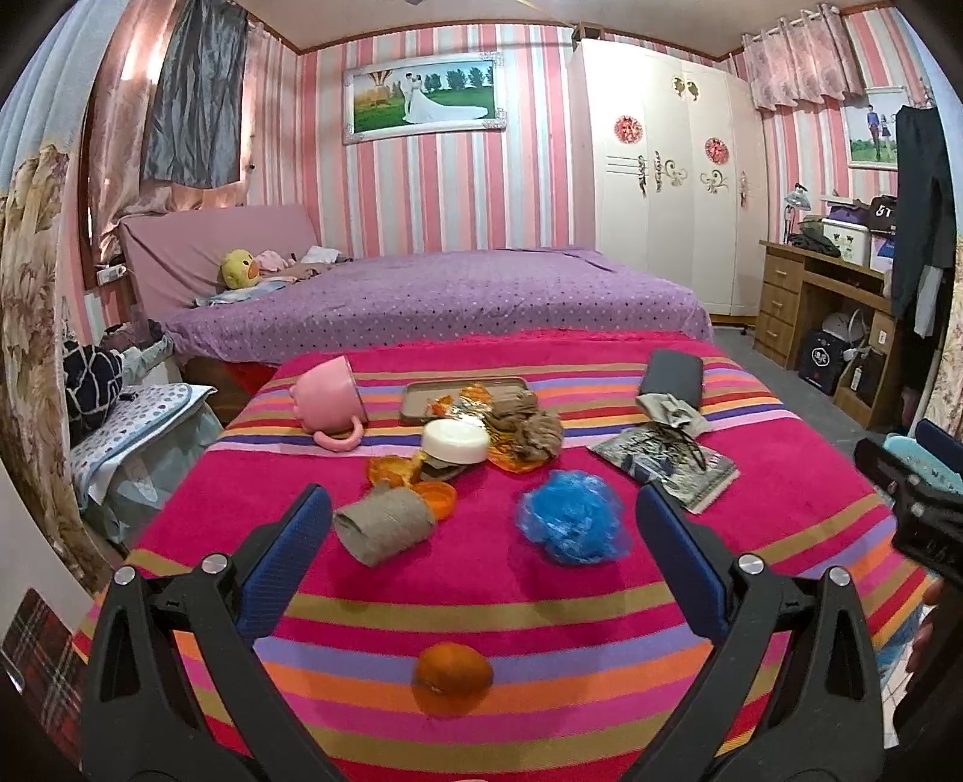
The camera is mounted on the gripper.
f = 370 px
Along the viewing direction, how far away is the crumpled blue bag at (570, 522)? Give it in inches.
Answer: The crumpled blue bag at (570, 522) sits about 8.3 inches away.
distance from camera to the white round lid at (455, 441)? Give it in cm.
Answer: It's about 30.8 centimetres away.
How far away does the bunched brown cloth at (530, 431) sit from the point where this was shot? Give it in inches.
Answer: 12.0 inches, roughly.
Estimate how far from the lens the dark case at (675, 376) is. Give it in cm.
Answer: The depth is 43.5 centimetres.
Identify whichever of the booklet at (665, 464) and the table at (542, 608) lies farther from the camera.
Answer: The booklet is more distant.
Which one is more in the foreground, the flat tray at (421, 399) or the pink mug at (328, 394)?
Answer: Should be the pink mug.
